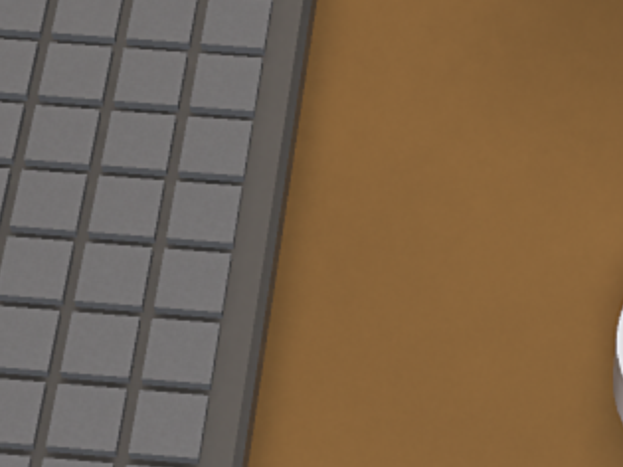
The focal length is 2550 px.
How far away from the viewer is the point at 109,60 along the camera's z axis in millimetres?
639

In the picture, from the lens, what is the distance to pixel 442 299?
0.62 meters

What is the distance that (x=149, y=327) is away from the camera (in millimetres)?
603

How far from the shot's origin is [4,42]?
64.3 centimetres

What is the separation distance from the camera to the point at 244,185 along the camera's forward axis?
622 millimetres

